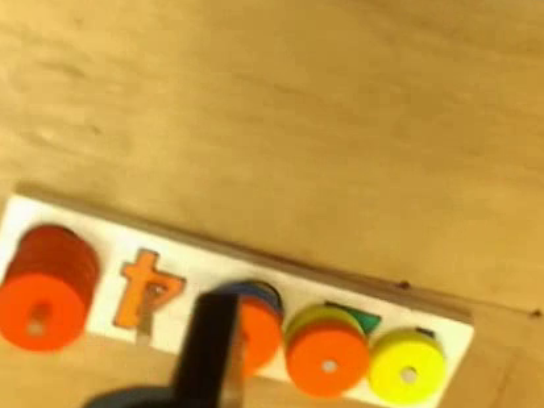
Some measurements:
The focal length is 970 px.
What is the distance between the camera and the spot at (331, 317)?
(1) 46.5 inches
(2) 16.9 inches
(3) 77.0 inches
(4) 28.0 inches
2
How far off is the spot at (329, 312) from the table at (462, 136)?
(1) 12.9 inches
(2) 23.5 inches
(3) 3.9 inches
(4) 7.1 inches
3
Distance of the table at (462, 136) from the lens?
(1) 29.6 inches
(2) 16.7 inches
(3) 52.6 inches
(4) 9.4 inches
2
Camera distance of the spot at (0, 194)?
(1) 16.5 inches
(2) 31.0 inches
1
